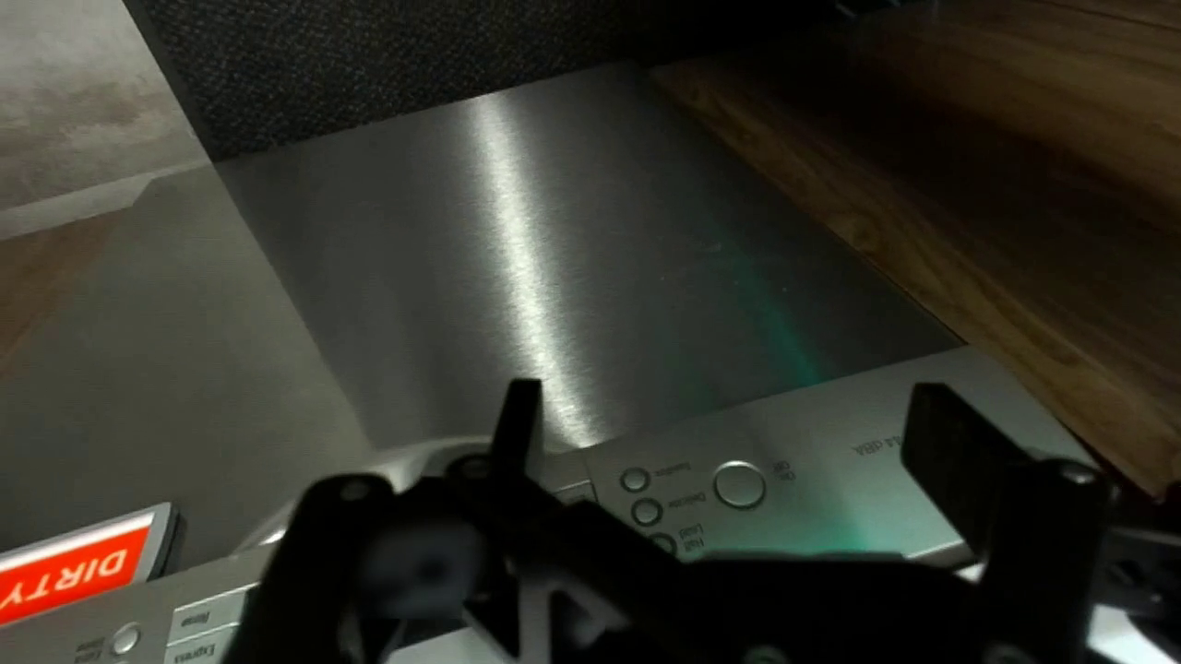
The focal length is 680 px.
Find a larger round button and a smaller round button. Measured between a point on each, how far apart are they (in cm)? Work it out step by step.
Larger round button: at (740, 487), depth: about 28.5 cm
Smaller round button: at (646, 510), depth: about 28.3 cm
Gap in the image plane: about 4.1 cm
Depth gap = 28.5 - 28.3 = 0.2 cm
Distance = sqrt(gap in the image plane^2 + depth gap^2) = sqrt(4.1^2 + 0.2^2) = 4.1 cm
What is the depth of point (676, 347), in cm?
38.0
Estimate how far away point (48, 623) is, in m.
0.29
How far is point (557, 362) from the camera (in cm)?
38.7
